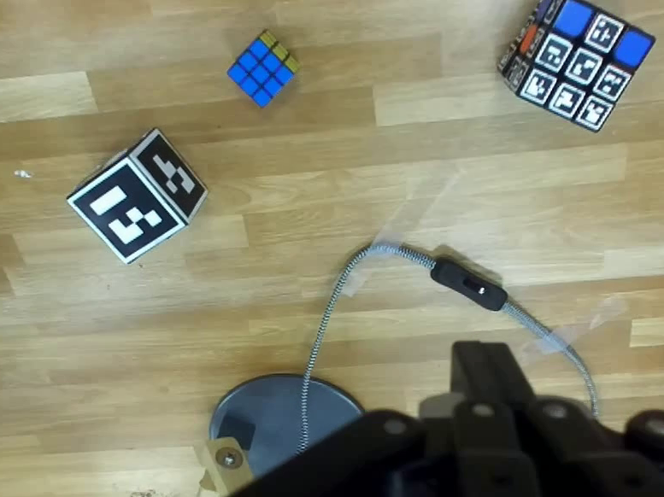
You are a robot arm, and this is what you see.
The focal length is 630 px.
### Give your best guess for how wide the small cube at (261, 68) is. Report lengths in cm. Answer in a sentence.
The real-world width of the small cube at (261, 68) is close to 3.5 cm.

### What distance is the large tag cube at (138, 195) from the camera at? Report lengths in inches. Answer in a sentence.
The camera is separated from the large tag cube at (138, 195) by 15.1 in.

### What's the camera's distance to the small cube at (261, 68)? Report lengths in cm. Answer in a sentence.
The distance between the lens and the small cube at (261, 68) is 36.5 cm.

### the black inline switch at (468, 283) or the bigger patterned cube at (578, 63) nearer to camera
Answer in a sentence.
Out of the black inline switch at (468, 283) and the bigger patterned cube at (578, 63), closest to the camera is the bigger patterned cube.

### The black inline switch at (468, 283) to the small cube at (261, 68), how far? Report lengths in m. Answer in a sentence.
The black inline switch at (468, 283) and the small cube at (261, 68) sit about 0.207 m from each other.

